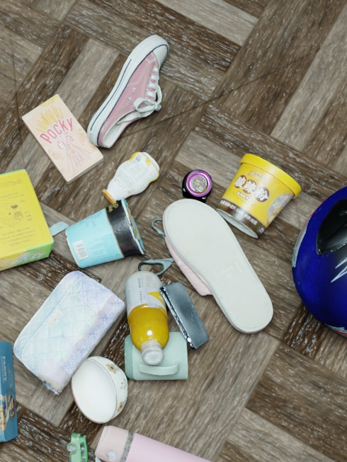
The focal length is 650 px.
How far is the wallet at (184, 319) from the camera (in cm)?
113.7
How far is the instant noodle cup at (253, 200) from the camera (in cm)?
116.4
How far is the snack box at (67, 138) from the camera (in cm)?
123.4
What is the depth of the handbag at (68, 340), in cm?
112.0
